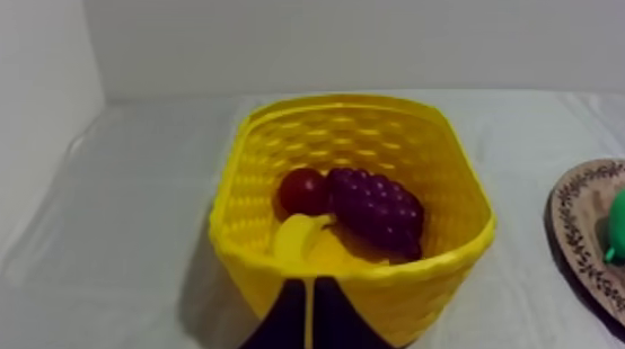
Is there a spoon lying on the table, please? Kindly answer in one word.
No

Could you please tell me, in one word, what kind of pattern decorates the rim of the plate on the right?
Floral

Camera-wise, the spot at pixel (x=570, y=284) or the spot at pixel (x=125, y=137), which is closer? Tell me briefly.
the spot at pixel (x=570, y=284)

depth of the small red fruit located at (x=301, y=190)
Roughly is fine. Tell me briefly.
Roughly 41 centimetres.

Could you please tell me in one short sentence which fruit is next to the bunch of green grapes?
The grapes are actually purple, and a round red fruit and a banana are next to them.

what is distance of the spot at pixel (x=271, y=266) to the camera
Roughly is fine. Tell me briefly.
Looks like 24 centimetres.

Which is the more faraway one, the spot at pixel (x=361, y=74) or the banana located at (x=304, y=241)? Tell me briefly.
It's the spot at pixel (x=361, y=74).

